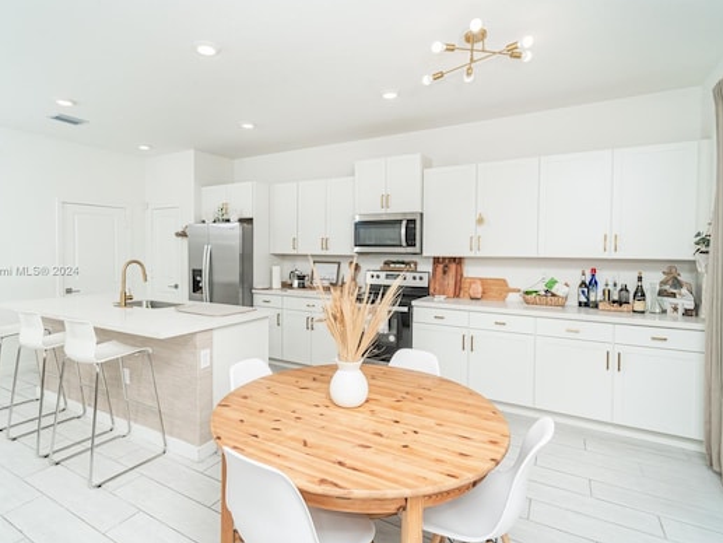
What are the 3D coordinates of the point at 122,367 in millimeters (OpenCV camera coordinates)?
(-1800, 719, 2973)

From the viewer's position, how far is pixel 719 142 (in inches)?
101

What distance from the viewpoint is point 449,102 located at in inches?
139

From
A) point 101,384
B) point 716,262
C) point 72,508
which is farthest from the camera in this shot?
point 101,384

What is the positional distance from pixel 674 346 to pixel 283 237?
12.9 feet

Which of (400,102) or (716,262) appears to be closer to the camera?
(716,262)

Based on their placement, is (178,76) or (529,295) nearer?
(178,76)

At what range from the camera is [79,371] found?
10.6ft

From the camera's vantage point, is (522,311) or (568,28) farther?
(522,311)

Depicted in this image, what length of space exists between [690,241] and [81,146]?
6235 mm

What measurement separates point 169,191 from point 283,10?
3922 millimetres

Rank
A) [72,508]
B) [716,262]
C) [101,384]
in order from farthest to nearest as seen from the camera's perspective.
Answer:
1. [101,384]
2. [716,262]
3. [72,508]

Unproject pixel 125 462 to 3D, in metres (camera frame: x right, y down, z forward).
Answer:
(-1.56, 1.26, 2.61)

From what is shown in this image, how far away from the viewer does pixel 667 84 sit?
3.19m

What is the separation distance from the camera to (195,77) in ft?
9.71

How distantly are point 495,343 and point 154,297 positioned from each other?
4.59 m

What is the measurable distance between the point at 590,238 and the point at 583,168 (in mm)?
574

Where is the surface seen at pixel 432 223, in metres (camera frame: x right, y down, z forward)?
(0.70, -0.48, 4.03)

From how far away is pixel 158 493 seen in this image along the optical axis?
90.1 inches

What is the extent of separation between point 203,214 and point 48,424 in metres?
2.95

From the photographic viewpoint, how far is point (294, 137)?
461 centimetres

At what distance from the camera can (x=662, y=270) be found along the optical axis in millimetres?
3390

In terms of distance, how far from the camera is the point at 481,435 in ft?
4.83
